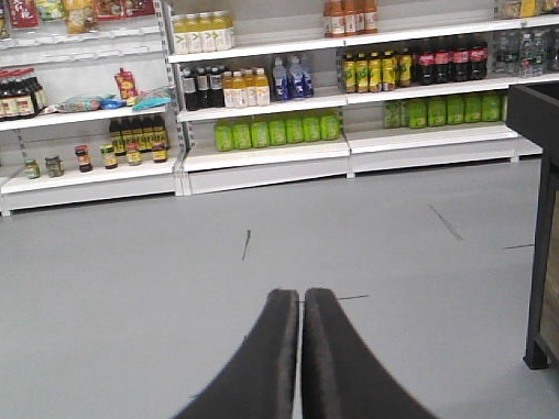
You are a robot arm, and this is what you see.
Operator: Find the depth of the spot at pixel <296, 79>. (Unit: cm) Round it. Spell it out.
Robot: Two hundred eighty-seven centimetres.
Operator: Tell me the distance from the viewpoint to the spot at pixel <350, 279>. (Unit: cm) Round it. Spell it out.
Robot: One hundred ninety-six centimetres.
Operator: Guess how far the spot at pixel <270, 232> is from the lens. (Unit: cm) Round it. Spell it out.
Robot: Two hundred forty centimetres.
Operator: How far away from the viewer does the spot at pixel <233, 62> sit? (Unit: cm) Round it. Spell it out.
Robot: Three hundred one centimetres.
